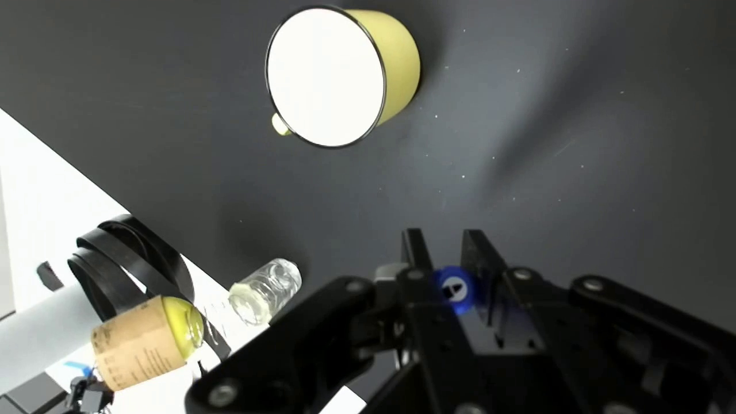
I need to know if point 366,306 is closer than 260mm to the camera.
Yes

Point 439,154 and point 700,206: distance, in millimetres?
Roughly 192mm.

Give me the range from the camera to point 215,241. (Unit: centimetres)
Maybe 55.7cm.

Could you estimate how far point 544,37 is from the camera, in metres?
About 0.296m from the camera.

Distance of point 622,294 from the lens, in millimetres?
The depth is 116mm.

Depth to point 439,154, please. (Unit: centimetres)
The depth is 36.8cm.

